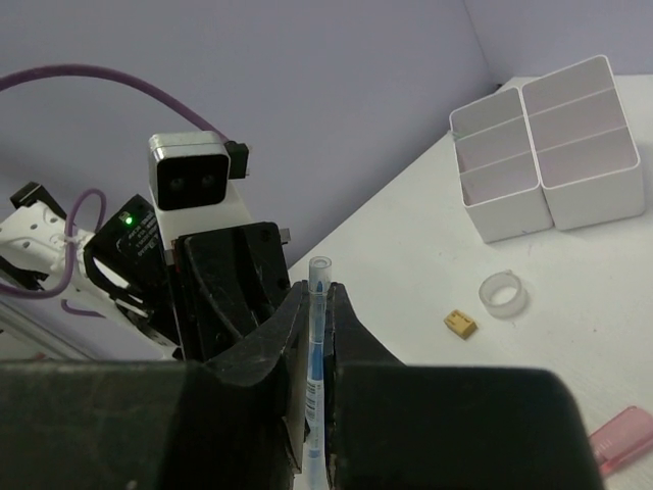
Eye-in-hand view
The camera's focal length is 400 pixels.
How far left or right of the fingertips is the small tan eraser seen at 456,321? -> right: 0.148 m
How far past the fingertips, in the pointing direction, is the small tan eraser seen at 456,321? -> approximately 0.152 m
